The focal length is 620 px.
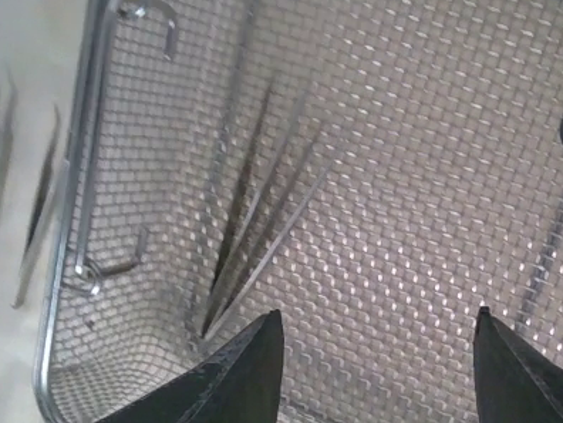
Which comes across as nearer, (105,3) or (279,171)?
(105,3)

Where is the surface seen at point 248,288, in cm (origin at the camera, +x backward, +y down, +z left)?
(-29.7, 3.7, 1.5)

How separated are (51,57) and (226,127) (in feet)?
0.351

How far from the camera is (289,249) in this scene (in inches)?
11.24

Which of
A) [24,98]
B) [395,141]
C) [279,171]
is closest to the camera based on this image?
[395,141]

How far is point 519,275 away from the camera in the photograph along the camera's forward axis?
0.781 ft

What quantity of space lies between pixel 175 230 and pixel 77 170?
6.7 centimetres

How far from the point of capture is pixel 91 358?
11.29 inches

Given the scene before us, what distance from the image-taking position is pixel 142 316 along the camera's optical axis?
0.306 m

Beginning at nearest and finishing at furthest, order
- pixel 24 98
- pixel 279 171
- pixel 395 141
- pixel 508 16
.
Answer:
pixel 508 16 < pixel 395 141 < pixel 279 171 < pixel 24 98

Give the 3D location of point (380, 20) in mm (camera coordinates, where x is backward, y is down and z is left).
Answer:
(-256, -78, -41)

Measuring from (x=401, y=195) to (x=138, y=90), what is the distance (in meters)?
0.113

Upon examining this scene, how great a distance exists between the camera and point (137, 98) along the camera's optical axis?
0.848ft

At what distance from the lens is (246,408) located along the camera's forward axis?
4.28 inches

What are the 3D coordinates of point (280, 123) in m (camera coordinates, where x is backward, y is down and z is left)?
(-0.281, -0.039, -0.001)

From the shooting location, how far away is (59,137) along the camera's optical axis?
1.123 ft

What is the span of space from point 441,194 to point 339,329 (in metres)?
0.079

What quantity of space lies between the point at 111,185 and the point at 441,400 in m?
0.165

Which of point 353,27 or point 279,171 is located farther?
point 279,171

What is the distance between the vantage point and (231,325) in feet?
0.995

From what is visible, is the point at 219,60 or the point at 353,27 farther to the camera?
the point at 219,60

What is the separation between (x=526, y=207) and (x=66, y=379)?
0.681ft

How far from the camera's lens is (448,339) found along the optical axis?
255 millimetres
